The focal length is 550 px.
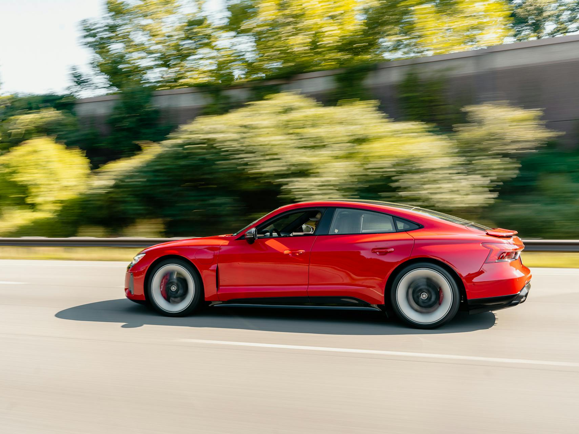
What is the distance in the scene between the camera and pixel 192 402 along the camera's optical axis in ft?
13.1

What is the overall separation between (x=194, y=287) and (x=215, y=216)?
29.6 ft

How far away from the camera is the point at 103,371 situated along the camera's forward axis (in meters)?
4.70

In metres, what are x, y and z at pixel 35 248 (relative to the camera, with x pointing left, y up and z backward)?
(6.39, -0.79, -14.07)

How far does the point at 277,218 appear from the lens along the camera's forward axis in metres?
6.33

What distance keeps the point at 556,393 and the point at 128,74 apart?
2327 cm

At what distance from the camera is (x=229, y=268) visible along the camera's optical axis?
20.6ft

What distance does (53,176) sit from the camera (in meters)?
19.3

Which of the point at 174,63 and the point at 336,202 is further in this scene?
the point at 174,63

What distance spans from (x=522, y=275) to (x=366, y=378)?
7.42 ft

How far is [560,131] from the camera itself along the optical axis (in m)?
16.4

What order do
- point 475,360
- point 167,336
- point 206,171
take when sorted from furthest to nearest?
point 206,171 → point 167,336 → point 475,360

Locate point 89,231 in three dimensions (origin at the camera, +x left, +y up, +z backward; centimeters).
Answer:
(612, -46, -1710)

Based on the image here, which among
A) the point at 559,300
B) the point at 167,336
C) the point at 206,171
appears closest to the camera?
the point at 167,336

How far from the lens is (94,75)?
1010 inches

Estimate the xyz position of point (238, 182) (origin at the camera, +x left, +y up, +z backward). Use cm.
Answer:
(138, 94, -1498)

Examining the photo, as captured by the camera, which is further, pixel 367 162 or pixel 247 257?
pixel 367 162

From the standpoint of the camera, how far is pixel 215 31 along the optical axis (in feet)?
73.9

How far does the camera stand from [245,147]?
14.7 m

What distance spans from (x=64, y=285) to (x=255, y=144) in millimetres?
6894

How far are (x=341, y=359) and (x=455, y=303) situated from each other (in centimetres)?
150

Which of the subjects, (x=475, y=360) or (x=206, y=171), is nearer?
(x=475, y=360)

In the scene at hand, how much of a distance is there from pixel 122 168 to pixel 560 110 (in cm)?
1321
